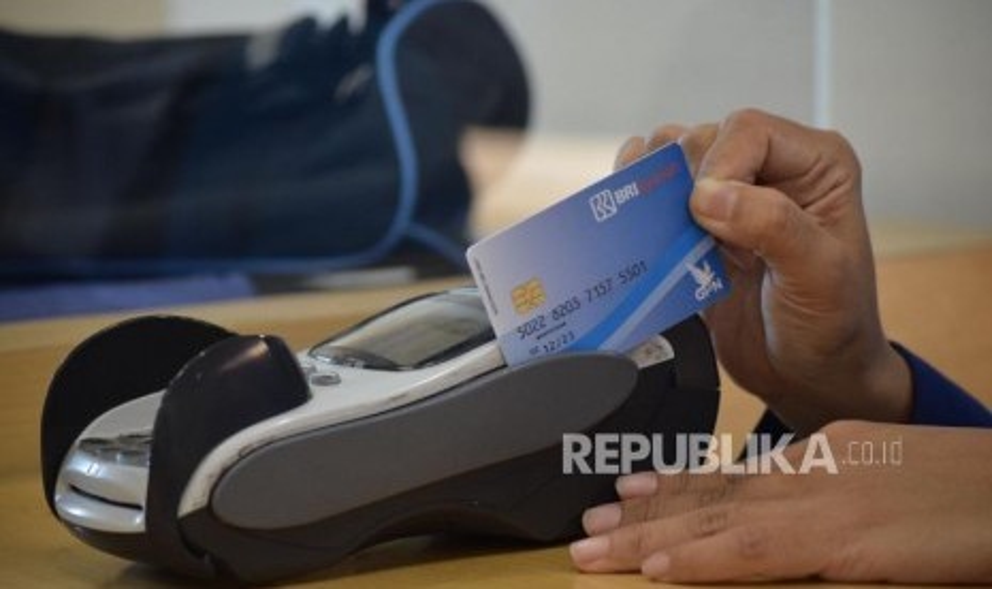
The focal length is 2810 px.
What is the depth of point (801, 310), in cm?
111.8
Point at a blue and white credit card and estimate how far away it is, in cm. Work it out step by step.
Position in the image: (600, 265)
Opposite edges: (489, 314), (696, 225)
Apparent size = √((696 − 489)² + (314 − 225)²) = 225 px
Physical size ≈ 8.2 cm
Distance from the camera = focal length × physical size / apparent size = 2810 × 8.2 / 225 = 102.4 cm
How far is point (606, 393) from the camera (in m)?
1.030
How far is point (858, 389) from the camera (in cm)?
116.2
